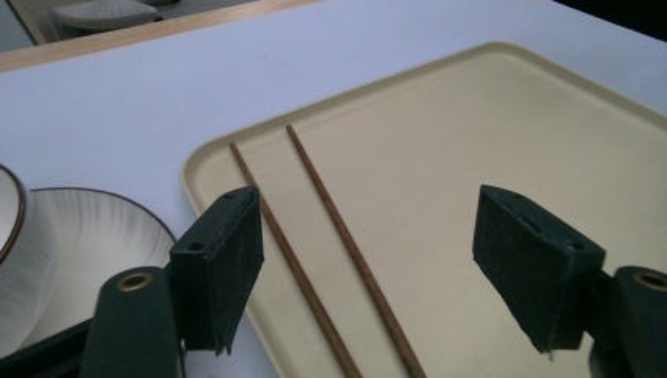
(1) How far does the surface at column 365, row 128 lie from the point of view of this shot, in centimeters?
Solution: 29
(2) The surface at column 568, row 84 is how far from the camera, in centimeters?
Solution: 34
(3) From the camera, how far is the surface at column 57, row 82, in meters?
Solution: 0.32
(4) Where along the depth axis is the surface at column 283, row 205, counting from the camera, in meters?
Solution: 0.23
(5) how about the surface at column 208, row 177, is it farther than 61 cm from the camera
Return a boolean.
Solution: False
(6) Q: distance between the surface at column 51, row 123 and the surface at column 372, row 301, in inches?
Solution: 12
